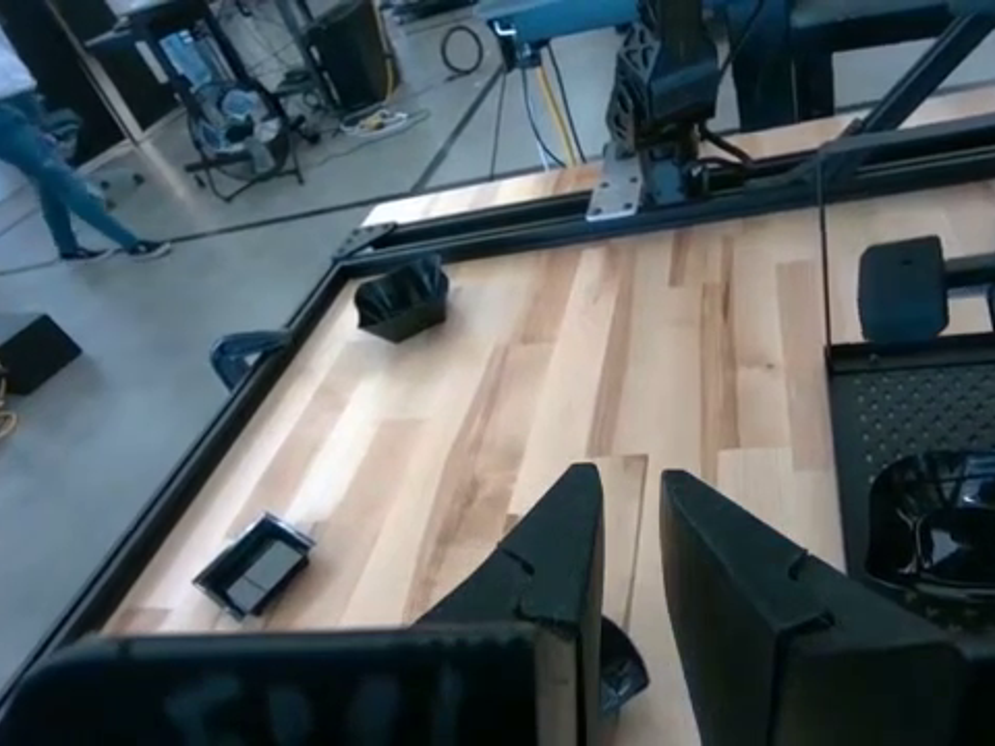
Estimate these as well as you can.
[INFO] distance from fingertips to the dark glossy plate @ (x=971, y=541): 28.3 centimetres
